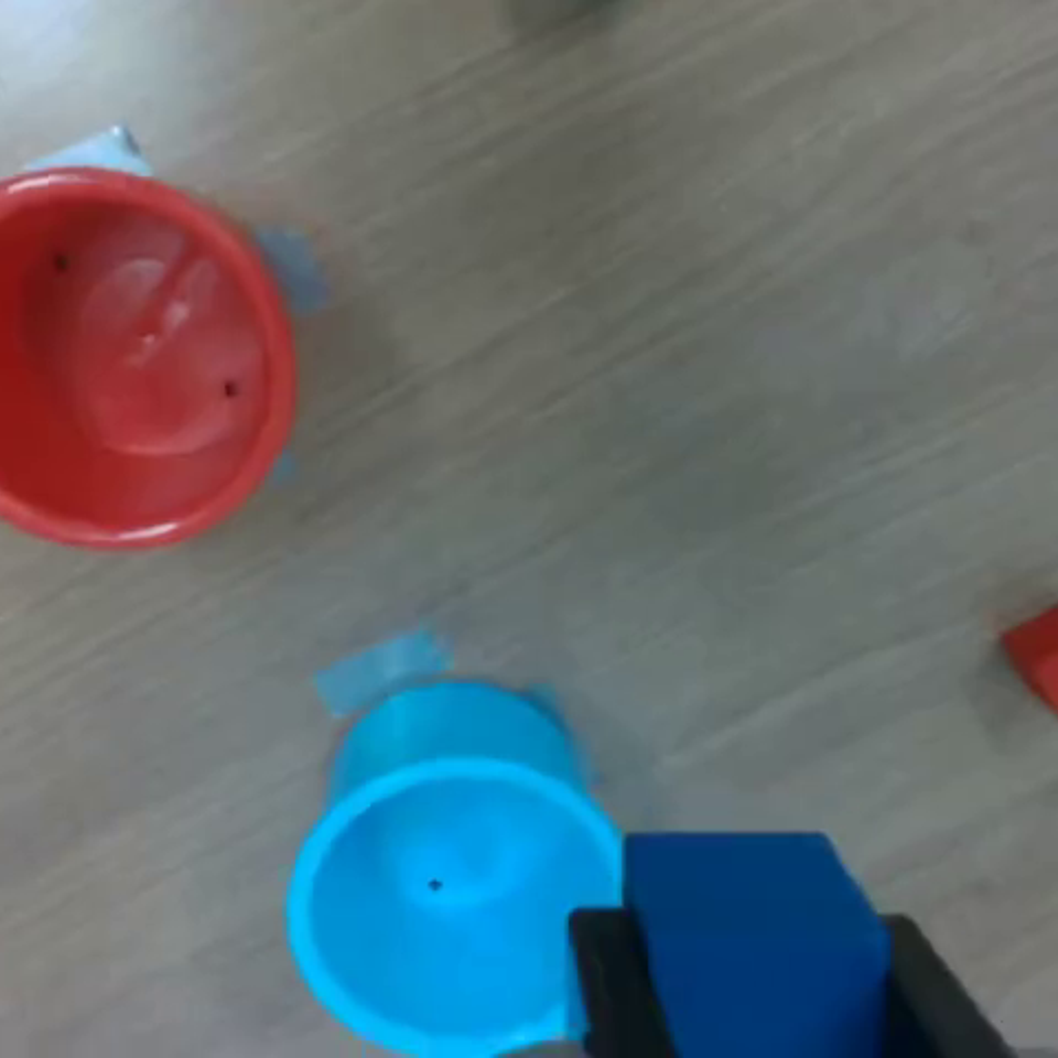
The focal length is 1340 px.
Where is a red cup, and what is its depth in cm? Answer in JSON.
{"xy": [98, 351], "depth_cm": 39.7}
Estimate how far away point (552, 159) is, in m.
0.392
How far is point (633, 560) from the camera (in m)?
0.432
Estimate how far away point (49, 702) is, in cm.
43.8
